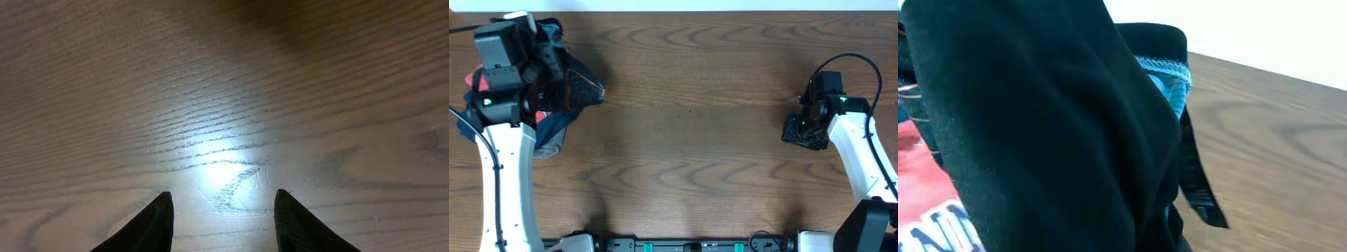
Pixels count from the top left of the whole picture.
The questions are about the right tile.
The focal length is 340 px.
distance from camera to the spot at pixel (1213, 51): 522 millimeters
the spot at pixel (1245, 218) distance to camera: 430 millimeters
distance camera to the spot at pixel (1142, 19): 492 millimeters
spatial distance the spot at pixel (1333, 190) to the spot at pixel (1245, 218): 133 millimeters
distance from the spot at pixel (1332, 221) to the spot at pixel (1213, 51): 273 millimeters
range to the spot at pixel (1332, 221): 446 millimeters
